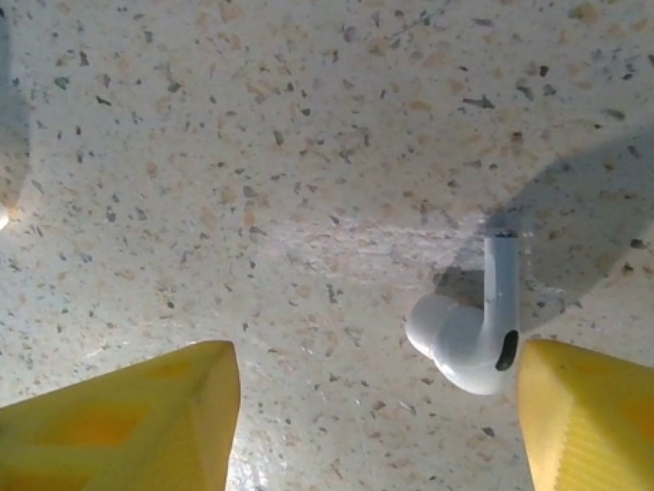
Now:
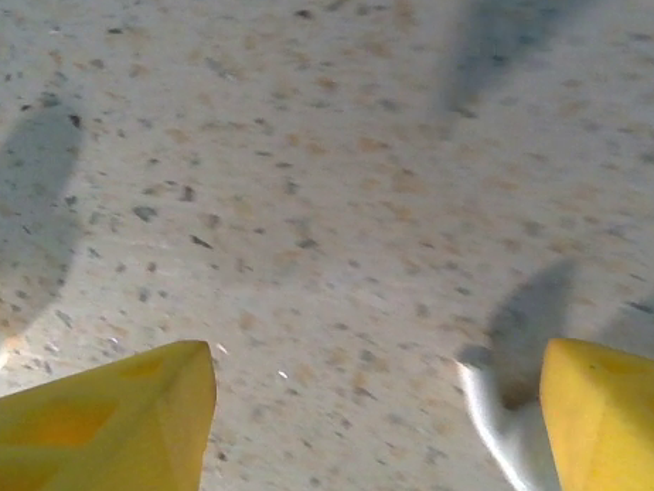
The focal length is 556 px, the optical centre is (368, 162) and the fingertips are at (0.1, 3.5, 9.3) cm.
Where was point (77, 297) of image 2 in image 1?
[40, 166]
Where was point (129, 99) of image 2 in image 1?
out of view
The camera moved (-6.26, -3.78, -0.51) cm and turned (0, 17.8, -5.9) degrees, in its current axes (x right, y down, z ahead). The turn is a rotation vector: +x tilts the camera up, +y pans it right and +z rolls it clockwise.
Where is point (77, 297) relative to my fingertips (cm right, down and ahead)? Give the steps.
Match in image 1: (40, 166)
Lens distortion: small
Corrected for the turn = (40, 166) rotated by (0, -17.8, 5.9) degrees = (-255, 113)
Parallax in x = -255 − 77 = -332 px
Pixels from centre = -255 − 368 = -623 px
Depth = (focal length × move right − pixels from centre × move ahead) / parallax = (556 × (-6.26) − (-623) × (-0.51)) / (-332) = (-3480.56 − 317.73) / (-332) = -3798.29 / (-332) = 11.4 cm
Right of the camera = (x − centre x) × depth / focal length = (77 − 368) × 11.4 / 556 = -6.0 cm
Down from the camera = (y − centre y) × depth / focal length = (297 − 162) × 11.4 / 556 = 2.8 cm
Offset = (right, down, depth) − fingertips = (-6.0, 2.8, 11.4) − (0.1, 3.5, 9.3) = (-6.1, -0.7, 2.1) cm
Between the fingers? no
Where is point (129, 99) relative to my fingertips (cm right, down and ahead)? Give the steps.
Match in image 1: out of view, so can't triangulate
Depth by eye ≈ 9.9 cm
Right of the camera = (x − centre x) × depth / focal length = (129 − 368) × 9.9 / 556 = -4.3 cm
Down from the camera = (y − centre y) × depth / focal length = (99 − 162) × 9.9 / 556 = -1.1 cm
Offset = (right, down, depth) − fingertips = (-4.3, -1.1, 9.9) − (0.1, 3.5, 9.3) = (-4.4, -4.6, 0.6) cm
Between the fingers? no
